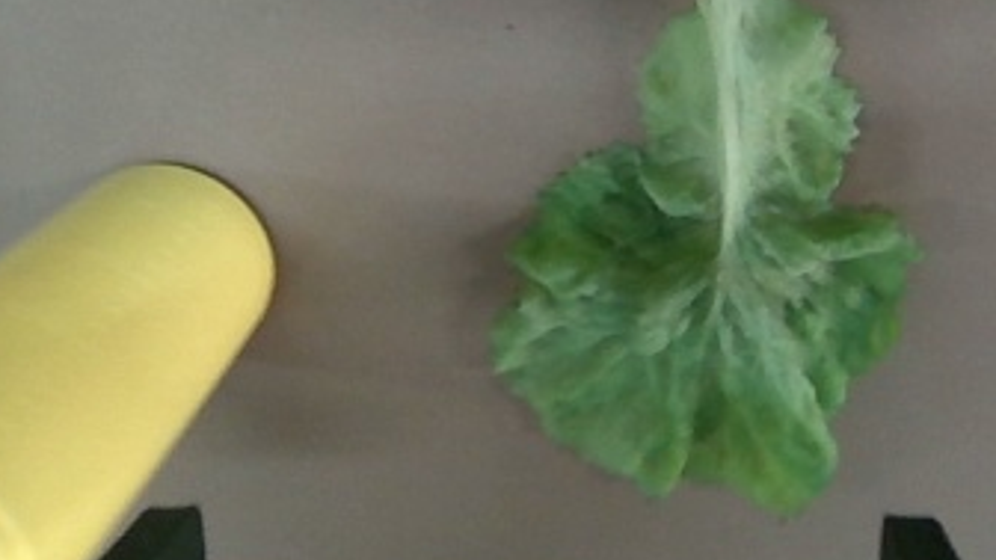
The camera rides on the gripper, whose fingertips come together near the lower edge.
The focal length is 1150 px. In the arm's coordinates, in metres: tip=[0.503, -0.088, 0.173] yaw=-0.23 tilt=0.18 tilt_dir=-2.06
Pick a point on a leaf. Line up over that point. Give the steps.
Leaf: at (712, 297)
Spot straight below the gripper: (613, 154)
Offset right in the picture ≈ 0.028 m
Offset up in the picture ≈ -0.038 m
Picture right, in the arm's axes = (cos(yaw), sin(yaw)) = (cos(-0.23), sin(-0.23)) = (0.974, -0.228)
Picture up, in the arm's axes = (-sin(yaw), cos(yaw)) = (0.228, 0.974)
Move = offset right × picture right + offset up × picture up = 0.028 × (0.974, -0.228) + (-0.038) × (0.228, 0.974) = (0.019, -0.043) m
New position = tip + move = (0.503, -0.088) + (0.019, -0.043) = (0.522, -0.131) m
Length of the move = √(0.019² + (-0.043)²) = 0.047 m
Lined up before the move (within 0.02 m)? 0.047 ≥ 0.02, so no
